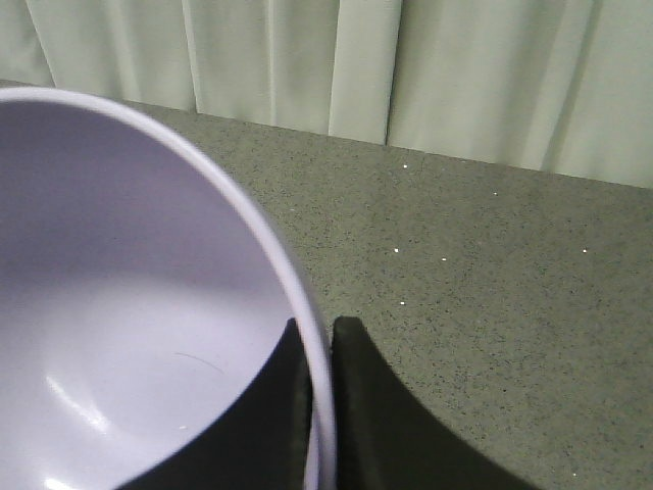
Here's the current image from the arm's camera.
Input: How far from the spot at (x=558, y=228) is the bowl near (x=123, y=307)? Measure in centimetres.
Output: Approx. 62.3 cm.
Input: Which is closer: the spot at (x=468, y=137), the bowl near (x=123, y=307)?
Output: The bowl near (x=123, y=307).
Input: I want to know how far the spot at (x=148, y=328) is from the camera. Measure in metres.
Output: Approx. 0.161 m.
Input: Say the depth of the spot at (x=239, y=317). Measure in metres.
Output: Approx. 0.149 m.
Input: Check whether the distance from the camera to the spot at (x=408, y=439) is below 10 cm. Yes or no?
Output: Yes.
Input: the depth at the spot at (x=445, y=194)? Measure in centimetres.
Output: Approx. 71.3 cm.
